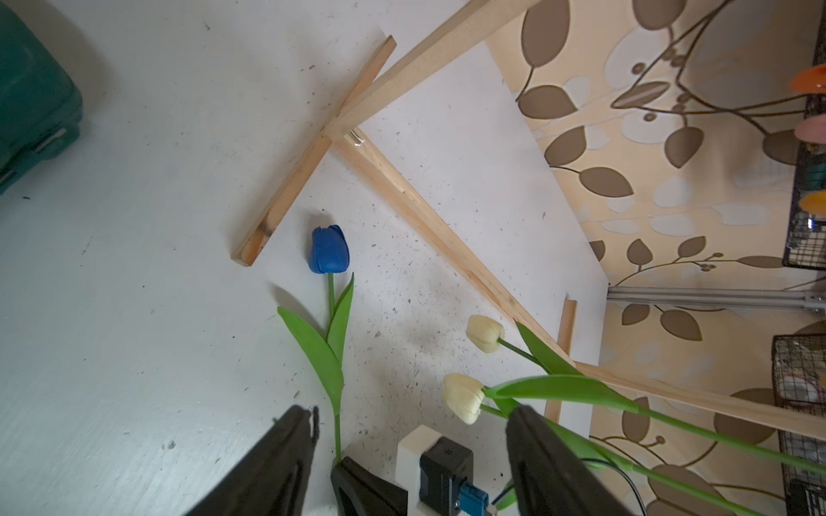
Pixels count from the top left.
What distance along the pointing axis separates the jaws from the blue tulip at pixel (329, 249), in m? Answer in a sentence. In the pointing direction, the distance still to close between the jaws and the blue tulip at pixel (329, 249) is 0.170 m.
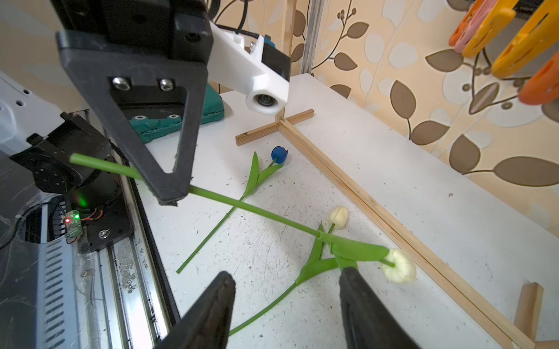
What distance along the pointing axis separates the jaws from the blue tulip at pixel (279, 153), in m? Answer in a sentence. In the pointing direction, the distance still to close between the jaws and the blue tulip at pixel (279, 153) is 0.389 m.
